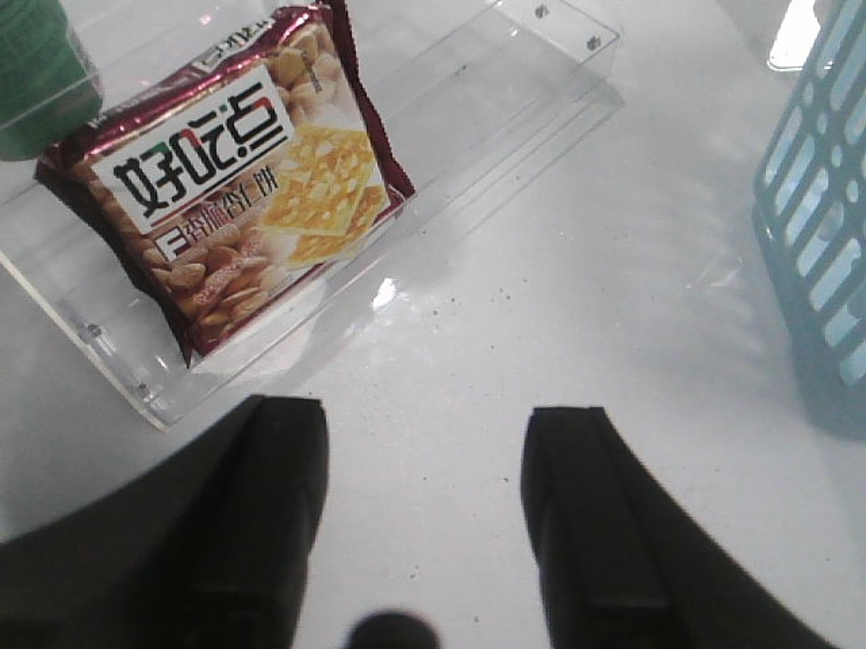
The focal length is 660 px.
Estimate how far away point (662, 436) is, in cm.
32.3
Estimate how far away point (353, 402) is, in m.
0.333
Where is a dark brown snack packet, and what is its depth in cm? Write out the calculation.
Pixel: (245, 175)
Edge pixels: (118, 257), (365, 92)
Span in pixels = √((365 - 118)² + (257 - 92)²) = 297 px
Physical span ≈ 13.4 cm
Distance = focal length × physical span / span in pixels = 660 × 13.4 / 297 = 29.8 cm
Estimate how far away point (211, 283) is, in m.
0.305
